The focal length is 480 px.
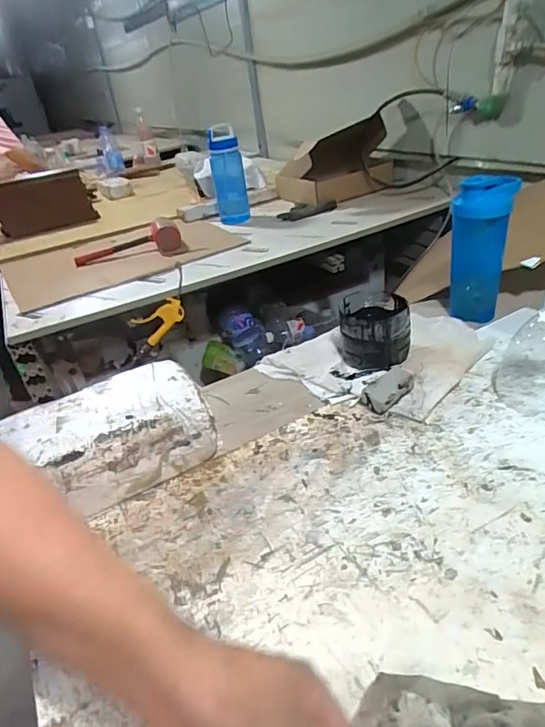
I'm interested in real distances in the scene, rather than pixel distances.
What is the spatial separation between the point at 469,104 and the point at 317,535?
4.141 ft

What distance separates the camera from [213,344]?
64.92 inches

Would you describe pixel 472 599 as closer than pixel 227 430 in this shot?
Yes

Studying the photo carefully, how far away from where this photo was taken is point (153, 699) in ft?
0.792

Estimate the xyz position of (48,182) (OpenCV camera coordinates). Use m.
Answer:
(-0.931, -0.752, 1.993)

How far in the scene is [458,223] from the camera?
0.739 m

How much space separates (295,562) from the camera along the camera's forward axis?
1.518 feet

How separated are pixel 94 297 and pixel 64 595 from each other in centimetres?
110.1

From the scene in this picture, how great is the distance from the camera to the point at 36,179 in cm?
199.9

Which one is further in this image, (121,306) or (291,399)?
(121,306)

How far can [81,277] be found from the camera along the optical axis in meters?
1.474

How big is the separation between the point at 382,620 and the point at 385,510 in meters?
0.119

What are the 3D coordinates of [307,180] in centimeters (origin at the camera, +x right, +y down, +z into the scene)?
(12.4, -65.2, 170.3)

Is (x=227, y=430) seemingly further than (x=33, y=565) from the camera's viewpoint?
Yes

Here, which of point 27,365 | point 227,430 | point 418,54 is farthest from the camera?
point 418,54

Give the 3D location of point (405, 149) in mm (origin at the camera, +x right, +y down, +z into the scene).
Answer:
(458, -739, 1653)

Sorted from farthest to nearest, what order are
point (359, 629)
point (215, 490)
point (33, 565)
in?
point (215, 490) → point (359, 629) → point (33, 565)

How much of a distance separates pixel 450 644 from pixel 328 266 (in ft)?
3.923

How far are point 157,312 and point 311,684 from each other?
1.051 meters

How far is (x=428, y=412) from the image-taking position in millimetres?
620

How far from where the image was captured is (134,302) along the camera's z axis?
1212mm

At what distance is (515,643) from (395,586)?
98mm

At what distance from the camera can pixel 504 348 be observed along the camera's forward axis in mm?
714
